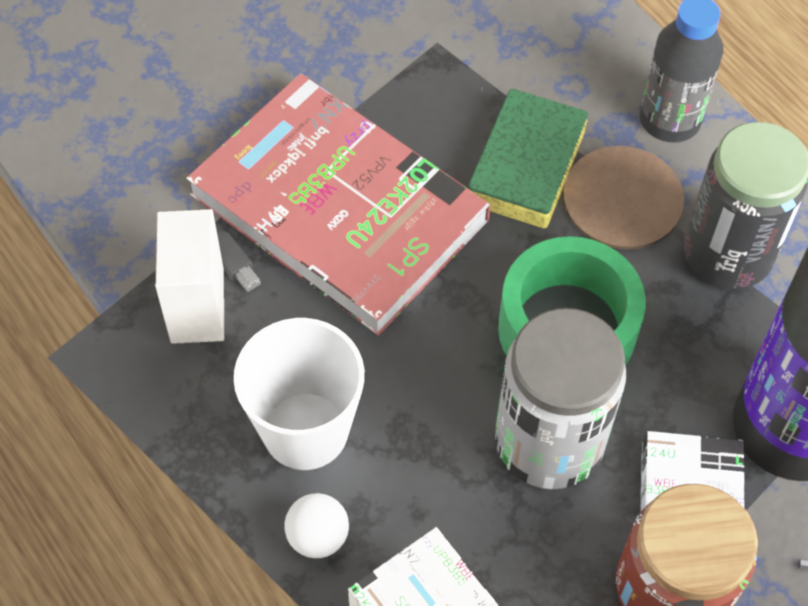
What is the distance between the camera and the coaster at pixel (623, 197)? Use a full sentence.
The coaster at pixel (623, 197) sits 117.4 centimetres from the camera.
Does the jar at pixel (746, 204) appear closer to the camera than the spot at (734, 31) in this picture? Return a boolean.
True
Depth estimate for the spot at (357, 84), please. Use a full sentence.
In camera coordinates, the spot at (357, 84) has a depth of 123.0 centimetres.
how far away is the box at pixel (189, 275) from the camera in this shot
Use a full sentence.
Judging by eye, the box at pixel (189, 275) is 104.2 centimetres from the camera.
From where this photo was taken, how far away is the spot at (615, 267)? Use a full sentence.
The spot at (615, 267) is at a depth of 109.2 centimetres.
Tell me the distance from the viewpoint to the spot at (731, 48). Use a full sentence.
The spot at (731, 48) appears at a camera distance of 237.6 centimetres.
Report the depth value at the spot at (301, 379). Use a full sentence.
The spot at (301, 379) is at a depth of 107.5 centimetres.
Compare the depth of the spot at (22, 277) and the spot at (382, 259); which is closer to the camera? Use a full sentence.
Of the two, the spot at (22, 277) and the spot at (382, 259), the one nearest the camera is the spot at (382, 259).
